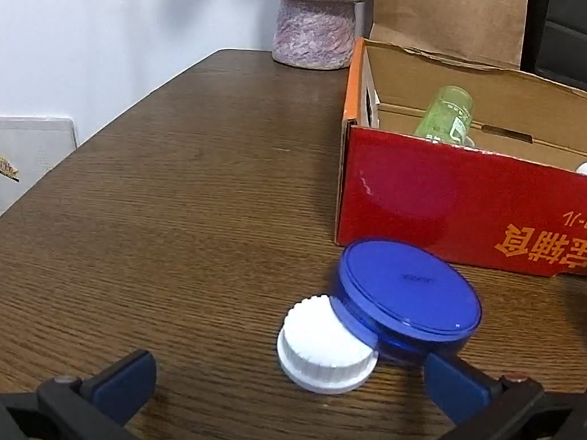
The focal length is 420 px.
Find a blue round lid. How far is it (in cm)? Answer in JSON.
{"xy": [399, 284], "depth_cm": 16.7}
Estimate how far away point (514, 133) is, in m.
0.381
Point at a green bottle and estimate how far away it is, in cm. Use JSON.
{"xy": [450, 114], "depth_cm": 24.4}
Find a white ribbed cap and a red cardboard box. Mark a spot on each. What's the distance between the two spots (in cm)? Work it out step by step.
White ribbed cap: pixel (321, 356), depth ~ 15.0 cm
Red cardboard box: pixel (506, 203), depth ~ 18.5 cm
Offset in the image plane ~ 11.2 cm
Depth offset = 18.5 - 15.0 = 3.5 cm
Straight-line distance = sqrt(offset in the image plane**2 + depth offset**2) = sqrt(11.2**2 + 3.5**2) = 11.7 cm
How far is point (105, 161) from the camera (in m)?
0.292
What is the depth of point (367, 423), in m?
0.146
